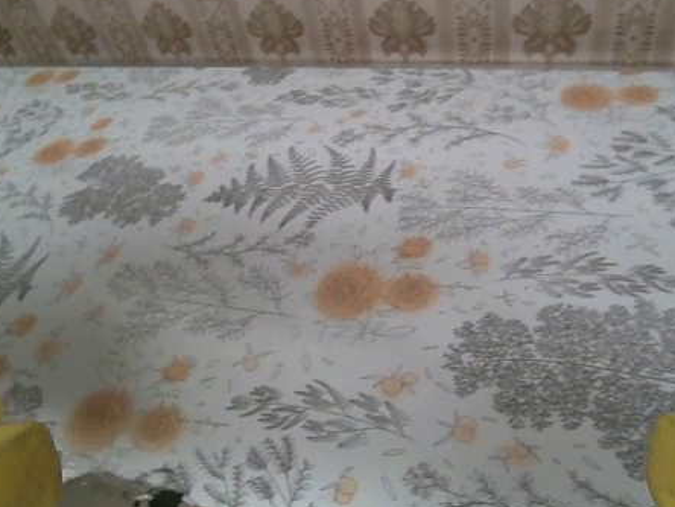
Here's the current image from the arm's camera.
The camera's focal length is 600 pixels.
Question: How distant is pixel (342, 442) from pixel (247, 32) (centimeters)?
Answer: roughly 48.2 cm

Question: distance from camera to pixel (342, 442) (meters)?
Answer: Maybe 0.328 m.

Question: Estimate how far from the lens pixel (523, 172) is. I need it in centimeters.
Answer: It's 43.9 cm away.

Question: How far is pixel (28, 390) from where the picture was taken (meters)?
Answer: The depth is 0.394 m.

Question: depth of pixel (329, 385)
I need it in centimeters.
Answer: The camera is 35.2 cm from pixel (329, 385).

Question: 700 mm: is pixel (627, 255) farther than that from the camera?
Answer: no

